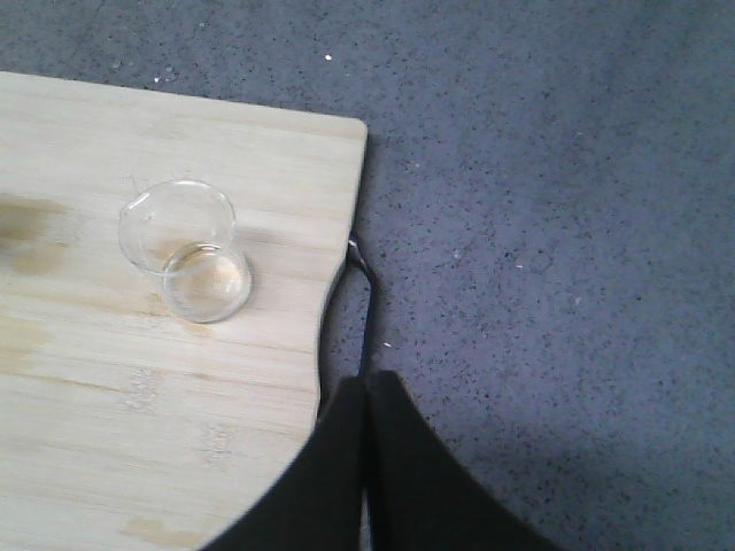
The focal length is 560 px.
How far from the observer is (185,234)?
12.16 inches

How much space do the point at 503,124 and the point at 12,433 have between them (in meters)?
0.332

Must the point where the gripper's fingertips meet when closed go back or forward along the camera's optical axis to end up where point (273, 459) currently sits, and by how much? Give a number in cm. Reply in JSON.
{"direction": "forward", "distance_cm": 14.0}

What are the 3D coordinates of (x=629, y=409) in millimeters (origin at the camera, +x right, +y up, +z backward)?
(134, -76, -294)

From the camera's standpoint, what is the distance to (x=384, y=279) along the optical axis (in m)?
0.324

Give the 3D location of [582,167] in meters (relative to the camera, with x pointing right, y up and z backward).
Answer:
(0.138, 0.063, -0.370)

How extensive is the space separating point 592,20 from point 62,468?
0.457 metres

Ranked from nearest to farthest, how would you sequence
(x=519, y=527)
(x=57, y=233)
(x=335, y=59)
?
(x=519, y=527) → (x=57, y=233) → (x=335, y=59)

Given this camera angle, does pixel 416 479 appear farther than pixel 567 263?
No

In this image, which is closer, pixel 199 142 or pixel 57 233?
pixel 57 233

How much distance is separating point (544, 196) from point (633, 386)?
0.125 metres

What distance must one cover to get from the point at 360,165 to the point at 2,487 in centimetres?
23.9

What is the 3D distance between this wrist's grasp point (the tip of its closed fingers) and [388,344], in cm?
18.8

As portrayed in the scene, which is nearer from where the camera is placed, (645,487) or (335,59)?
(645,487)

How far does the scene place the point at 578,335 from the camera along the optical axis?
31.3cm

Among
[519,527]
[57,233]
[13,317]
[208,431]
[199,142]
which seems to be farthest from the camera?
[199,142]

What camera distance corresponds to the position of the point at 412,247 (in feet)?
1.101

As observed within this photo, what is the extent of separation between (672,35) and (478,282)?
0.903 ft

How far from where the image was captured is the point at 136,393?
0.884 ft

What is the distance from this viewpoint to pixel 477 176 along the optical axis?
1.191 feet

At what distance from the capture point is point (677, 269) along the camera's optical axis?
0.336 meters

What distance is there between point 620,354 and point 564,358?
3.2 centimetres

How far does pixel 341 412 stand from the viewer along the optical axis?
0.096 metres

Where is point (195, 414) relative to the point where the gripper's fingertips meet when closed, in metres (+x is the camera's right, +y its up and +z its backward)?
(-0.083, -0.039, -0.148)

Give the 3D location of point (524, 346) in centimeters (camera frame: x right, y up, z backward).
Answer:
(8.3, -4.5, -30.8)

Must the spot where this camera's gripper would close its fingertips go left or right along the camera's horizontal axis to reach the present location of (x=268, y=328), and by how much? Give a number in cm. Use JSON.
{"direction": "left", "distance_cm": 5.4}

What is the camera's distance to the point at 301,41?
414mm
